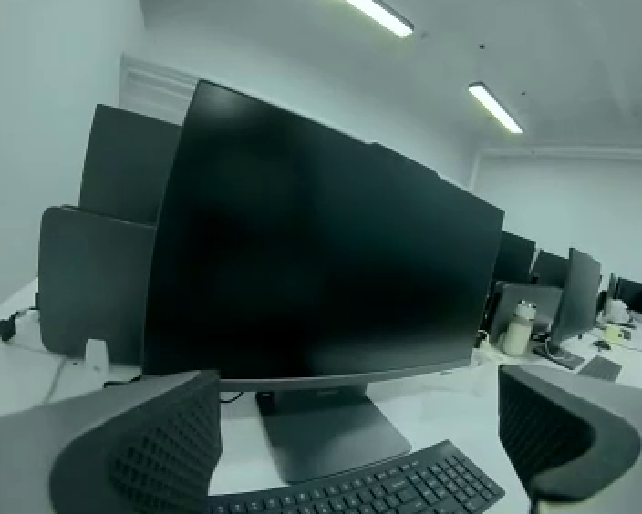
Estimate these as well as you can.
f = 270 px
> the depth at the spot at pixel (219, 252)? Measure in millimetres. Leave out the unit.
280
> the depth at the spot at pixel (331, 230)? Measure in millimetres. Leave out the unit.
321
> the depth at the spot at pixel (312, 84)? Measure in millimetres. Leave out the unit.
2933
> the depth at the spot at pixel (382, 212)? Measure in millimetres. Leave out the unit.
343
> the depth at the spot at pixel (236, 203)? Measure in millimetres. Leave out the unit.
277
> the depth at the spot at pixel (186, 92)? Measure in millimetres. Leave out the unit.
2585
